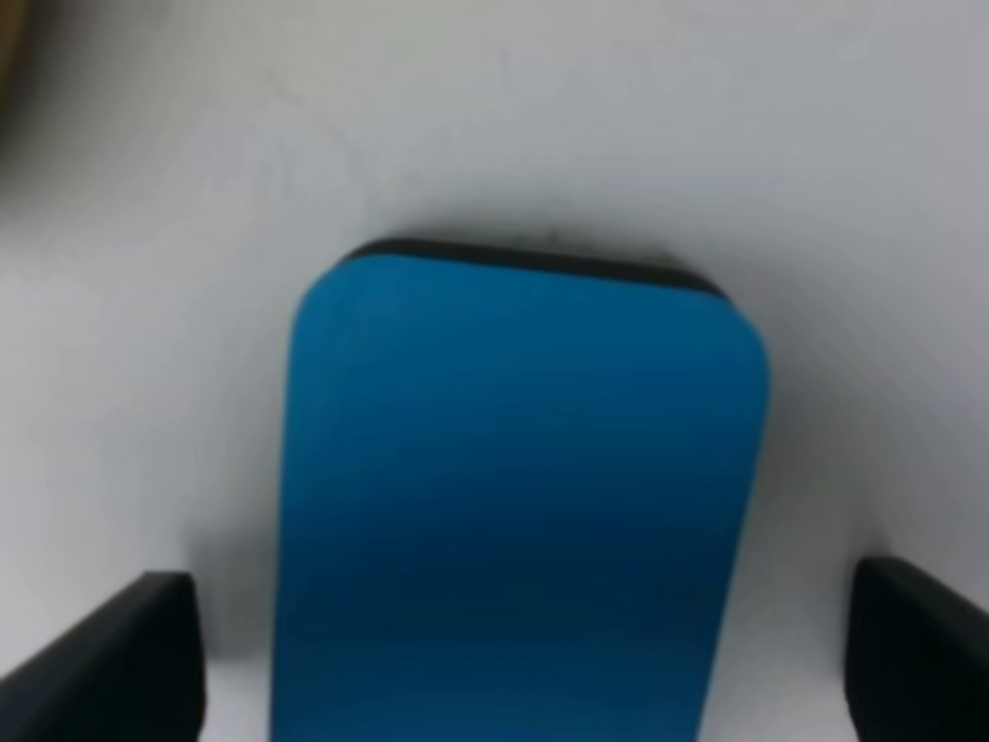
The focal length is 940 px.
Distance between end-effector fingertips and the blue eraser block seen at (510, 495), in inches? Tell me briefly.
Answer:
Something like 0.6 inches.
